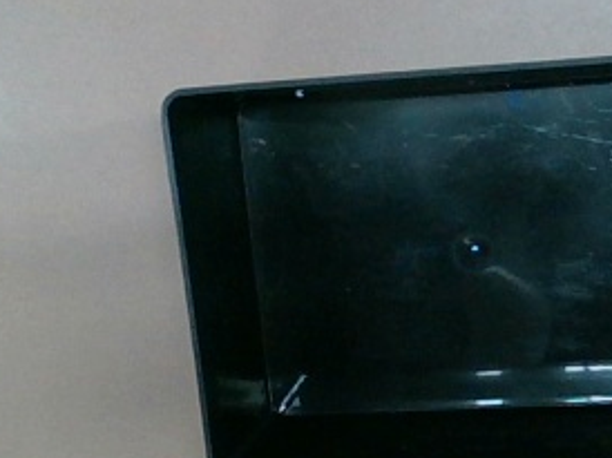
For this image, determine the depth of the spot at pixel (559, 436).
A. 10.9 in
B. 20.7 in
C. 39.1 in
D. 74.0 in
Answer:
B. 20.7 in
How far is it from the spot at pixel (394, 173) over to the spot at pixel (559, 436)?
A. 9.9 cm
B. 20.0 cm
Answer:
B. 20.0 cm
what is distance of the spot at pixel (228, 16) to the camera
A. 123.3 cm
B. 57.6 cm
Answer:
B. 57.6 cm
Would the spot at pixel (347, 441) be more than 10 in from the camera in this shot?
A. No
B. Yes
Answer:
B. Yes
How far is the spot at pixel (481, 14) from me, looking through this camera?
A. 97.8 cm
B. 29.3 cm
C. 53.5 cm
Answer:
C. 53.5 cm
